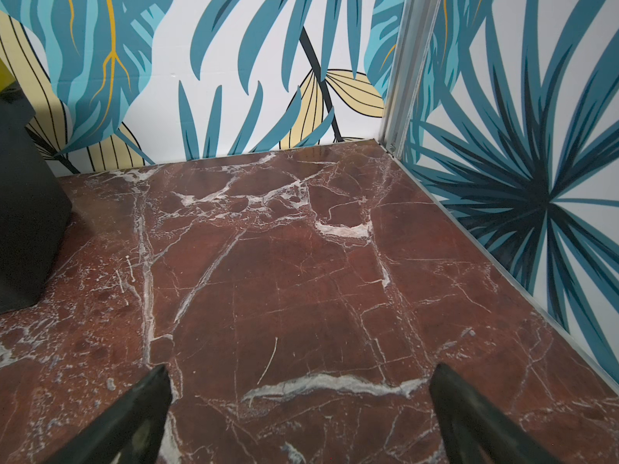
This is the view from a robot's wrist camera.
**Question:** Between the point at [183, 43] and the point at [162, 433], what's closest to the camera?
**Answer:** the point at [162, 433]

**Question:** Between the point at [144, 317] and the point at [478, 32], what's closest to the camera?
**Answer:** the point at [144, 317]

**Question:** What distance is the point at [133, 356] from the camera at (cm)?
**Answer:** 19.4 centimetres

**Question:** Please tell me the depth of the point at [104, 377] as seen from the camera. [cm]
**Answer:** 18.4 centimetres

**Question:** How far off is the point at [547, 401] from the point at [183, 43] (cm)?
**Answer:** 49.8 centimetres

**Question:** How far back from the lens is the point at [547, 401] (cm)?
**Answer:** 18.6 centimetres

